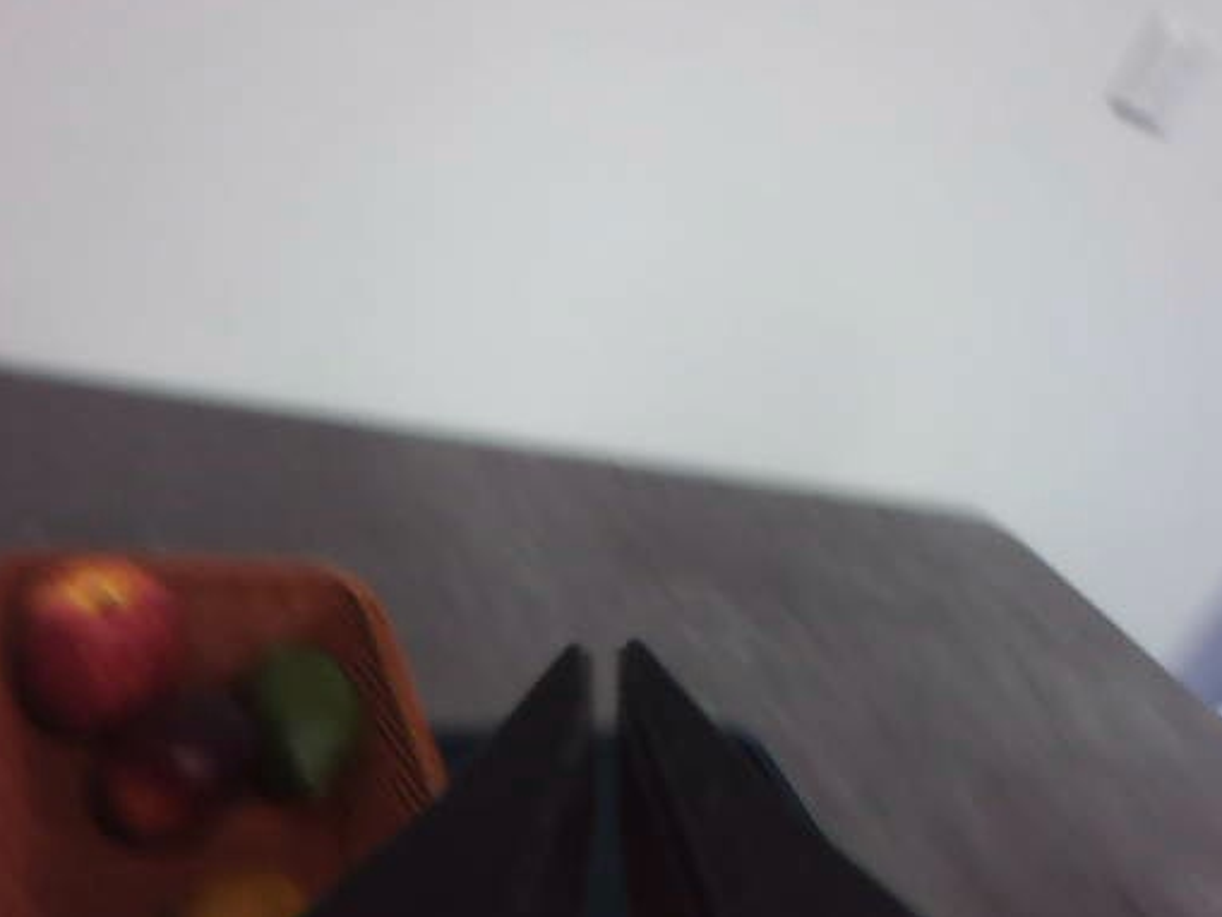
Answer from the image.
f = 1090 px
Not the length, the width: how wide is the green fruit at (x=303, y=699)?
Roughly 44 mm
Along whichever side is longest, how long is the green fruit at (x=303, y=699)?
Roughly 71 mm
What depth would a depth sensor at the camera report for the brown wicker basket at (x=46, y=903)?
Roughly 425 mm
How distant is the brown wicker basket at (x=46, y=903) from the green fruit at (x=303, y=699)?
Roughly 124 mm
